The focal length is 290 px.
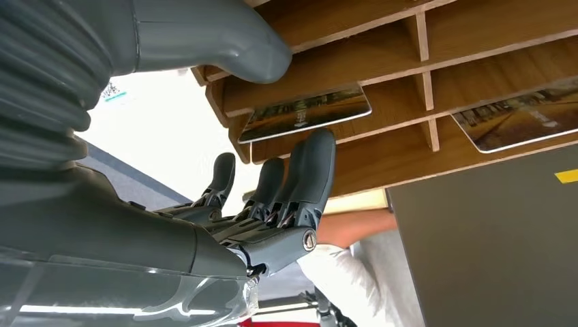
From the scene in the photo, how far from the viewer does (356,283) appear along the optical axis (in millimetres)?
539

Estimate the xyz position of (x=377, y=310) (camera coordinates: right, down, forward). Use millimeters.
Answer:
(166, 264, 538)

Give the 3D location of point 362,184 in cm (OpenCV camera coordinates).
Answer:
(4.5, 1.1, 17.8)

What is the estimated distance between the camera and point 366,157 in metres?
0.185

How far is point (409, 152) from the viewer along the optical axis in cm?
17.5

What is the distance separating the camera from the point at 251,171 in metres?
0.423

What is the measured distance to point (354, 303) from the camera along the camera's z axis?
541mm

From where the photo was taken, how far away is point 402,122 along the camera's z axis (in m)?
0.150

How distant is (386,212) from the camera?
57.3cm

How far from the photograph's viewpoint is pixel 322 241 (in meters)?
0.561

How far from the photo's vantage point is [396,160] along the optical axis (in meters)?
0.176
